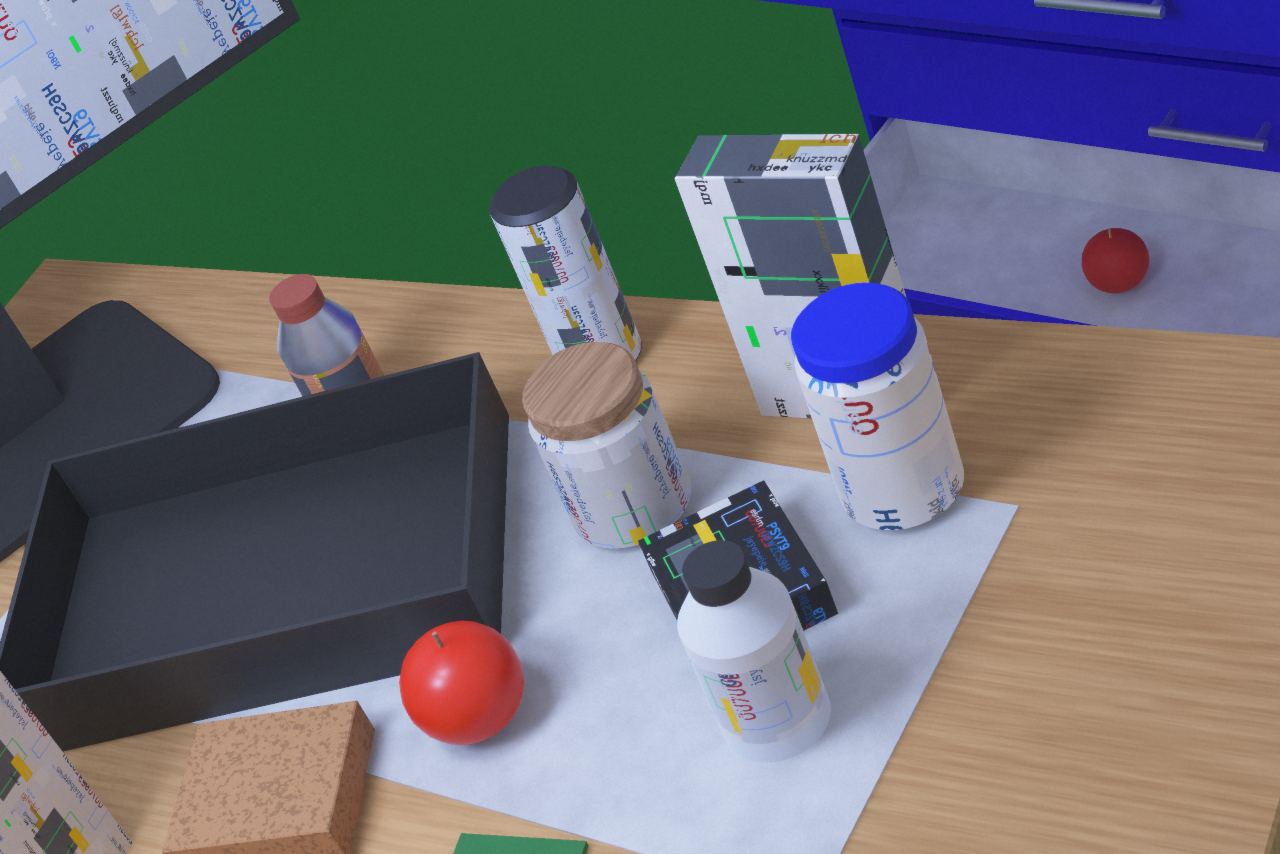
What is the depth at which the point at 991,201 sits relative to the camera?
7.754ft

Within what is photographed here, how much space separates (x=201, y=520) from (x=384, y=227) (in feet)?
5.38

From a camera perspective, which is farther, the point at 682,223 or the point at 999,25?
the point at 682,223

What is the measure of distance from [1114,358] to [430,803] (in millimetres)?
443

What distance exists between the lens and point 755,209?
113.0 centimetres

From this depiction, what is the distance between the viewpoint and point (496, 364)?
4.455ft

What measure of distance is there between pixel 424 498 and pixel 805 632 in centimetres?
27.4

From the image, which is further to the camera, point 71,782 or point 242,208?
point 242,208

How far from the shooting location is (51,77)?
134.6 centimetres

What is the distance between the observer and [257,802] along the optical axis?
3.646 feet

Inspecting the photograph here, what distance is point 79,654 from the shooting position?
50.11 inches

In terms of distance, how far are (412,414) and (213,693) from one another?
8.54 inches

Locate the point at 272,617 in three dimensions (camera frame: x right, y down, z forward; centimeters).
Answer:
(-21.1, 10.9, 124.5)

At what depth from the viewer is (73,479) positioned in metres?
1.34

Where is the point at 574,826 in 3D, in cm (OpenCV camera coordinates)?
(-3.2, 19.7, 107.3)

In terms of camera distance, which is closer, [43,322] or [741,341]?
[741,341]

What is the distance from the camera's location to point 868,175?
1.13 metres
